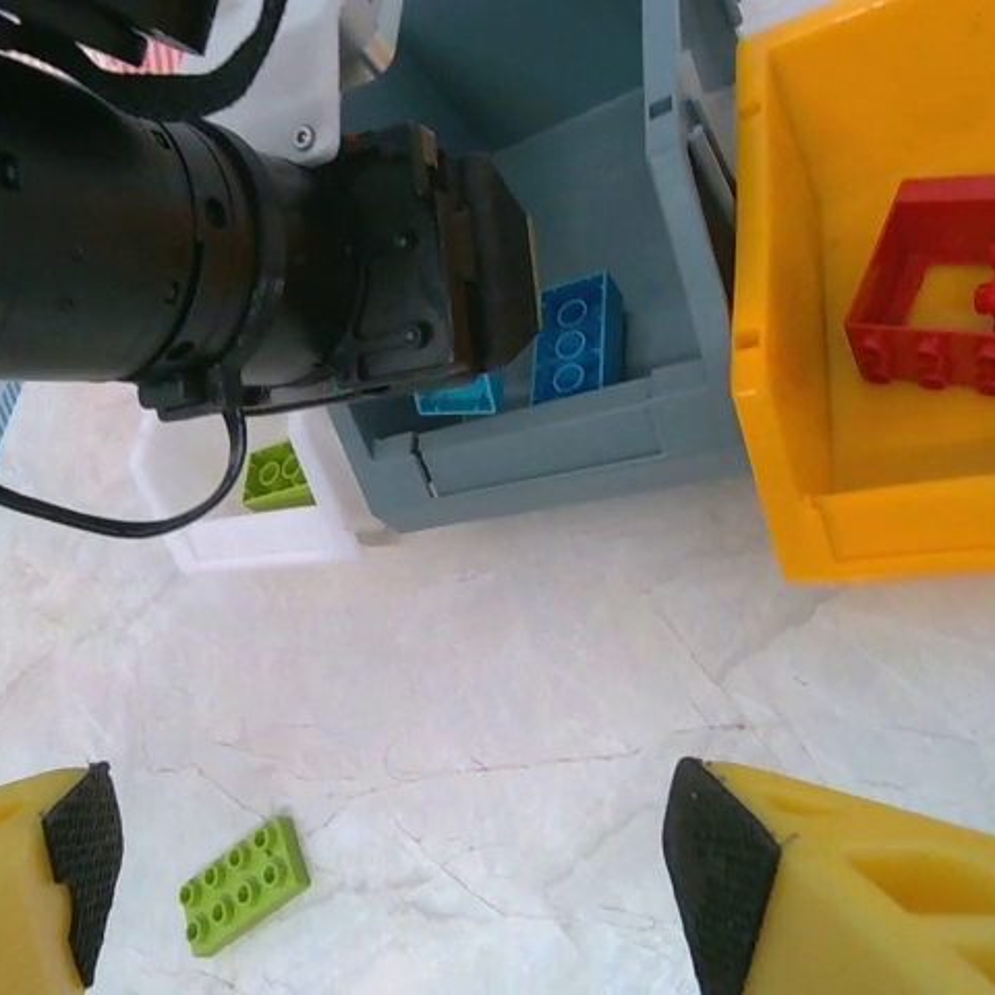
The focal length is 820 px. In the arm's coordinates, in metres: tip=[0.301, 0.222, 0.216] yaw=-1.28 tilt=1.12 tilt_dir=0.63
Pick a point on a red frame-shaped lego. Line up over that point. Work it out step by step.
Red frame-shaped lego: pixel (948, 222)
Spot straight below the gripper: (801, 921)
Gap right in the picture ≈ 0.105 m
Gap up in the picture ≈ 0.196 m
Picture right, in the arm's axes = (cos(yaw), sin(yaw)) = (cos(-1.28), sin(-1.28)) = (0.287, -0.958)
Picture up, in the arm's axes = (-sin(yaw), cos(yaw)) = (0.958, 0.287)
Move = gap right × picture right + gap up × picture up = 0.105 × (0.287, -0.958) + 0.196 × (0.958, 0.287) = (0.218, -0.044) m
Goal = tip + move = (0.301, 0.222) + (0.218, -0.044) = (0.519, 0.178) m
Length of the move = √(0.218² + (-0.044)²) = 0.222 m
Lined up before the move (within 0.02 m)? 0.222 ≥ 0.02, so no
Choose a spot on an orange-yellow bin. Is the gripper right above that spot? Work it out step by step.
Orange-yellow bin: pixel (919, 508)
Spot straight below the gripper: (801, 921)
Gap right in the picture ≈ 0.065 m
Gap up in the picture ≈ 0.093 m
Picture right, in the arm's axes = (cos(yaw), sin(yaw)) = (cos(-1.28), sin(-1.28)) = (0.287, -0.958)
Picture up, in the arm's axes = (-sin(yaw), cos(yaw)) = (0.958, 0.287)
Move = gap right × picture right + gap up × picture up = 0.065 × (0.287, -0.958) + 0.093 × (0.958, 0.287) = (0.108, -0.036) m
Goal = tip + move = (0.301, 0.222) + (0.108, -0.036) = (0.409, 0.186) m
Length of the move = √(0.108² + (-0.036)²) = 0.114 m
Lined up (within 0.02 m)? 0.114 ≥ 0.02, so no
